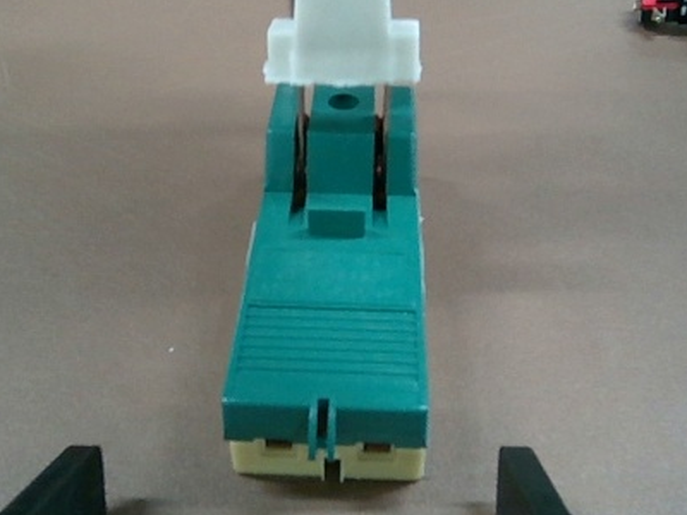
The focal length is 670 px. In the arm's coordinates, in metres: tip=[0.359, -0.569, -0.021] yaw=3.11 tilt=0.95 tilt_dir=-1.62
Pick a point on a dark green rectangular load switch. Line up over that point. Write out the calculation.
Dark green rectangular load switch: at (330, 304)
Spot straight below the gripper: (301, 485)
Gap right in the image ≈ 0.007 m
Gap up in the image ≈ 0.020 m
Image right, in the arm's axes = (cos(yaw), sin(yaw)) = (cos(3.11), sin(3.11)) = (-1.000, 0.032)
Image up, in the arm's axes = (-sin(yaw), cos(yaw)) = (-0.032, -1.000)
Move = gap right * image right + gap up * image up = 0.007 * (-1.000, 0.032) + 0.020 * (-0.032, -1.000) = (-0.008, -0.020) m
New position = tip + move = (0.359, -0.569) + (-0.008, -0.020) = (0.351, -0.589) m
Length of the move = sqrt((-0.008)^2 + (-0.020)^2) = 0.022 m
Lined up before moving (within 0.02 m)? 0.022 >= 0.02, so no
